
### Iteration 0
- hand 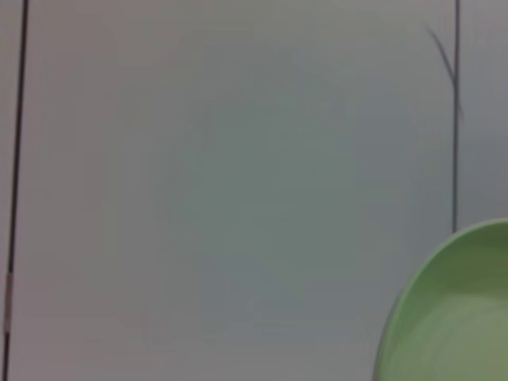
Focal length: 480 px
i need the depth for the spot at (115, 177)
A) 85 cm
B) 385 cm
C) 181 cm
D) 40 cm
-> D)
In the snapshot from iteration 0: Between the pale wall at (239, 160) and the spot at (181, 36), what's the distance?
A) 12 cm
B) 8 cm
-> A)
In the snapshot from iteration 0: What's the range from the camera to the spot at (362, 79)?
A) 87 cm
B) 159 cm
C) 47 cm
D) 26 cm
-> C)

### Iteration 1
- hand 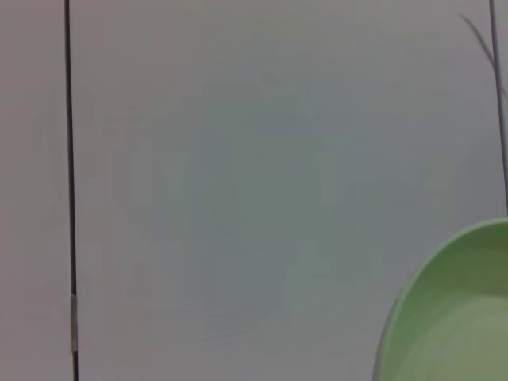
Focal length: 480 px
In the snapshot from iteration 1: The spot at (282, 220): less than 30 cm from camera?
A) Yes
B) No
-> B)
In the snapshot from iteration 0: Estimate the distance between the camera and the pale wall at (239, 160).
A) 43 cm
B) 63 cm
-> A)
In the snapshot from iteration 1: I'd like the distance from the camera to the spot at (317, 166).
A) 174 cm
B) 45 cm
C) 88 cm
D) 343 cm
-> B)
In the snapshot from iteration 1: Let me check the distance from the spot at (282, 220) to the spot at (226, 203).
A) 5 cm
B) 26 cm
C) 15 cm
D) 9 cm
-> A)
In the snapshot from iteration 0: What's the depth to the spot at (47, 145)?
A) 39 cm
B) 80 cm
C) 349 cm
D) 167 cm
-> A)
